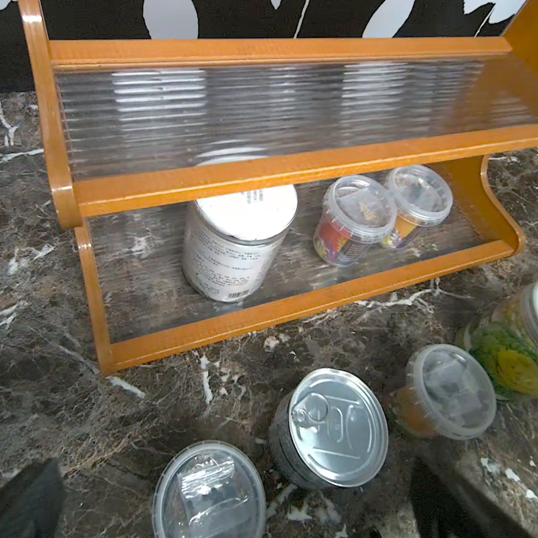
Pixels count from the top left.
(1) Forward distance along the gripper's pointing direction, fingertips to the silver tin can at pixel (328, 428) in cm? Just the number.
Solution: 12.3
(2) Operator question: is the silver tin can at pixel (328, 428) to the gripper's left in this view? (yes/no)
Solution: no
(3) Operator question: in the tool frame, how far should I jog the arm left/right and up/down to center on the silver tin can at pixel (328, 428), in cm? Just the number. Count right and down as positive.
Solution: (6.5, 12.4)
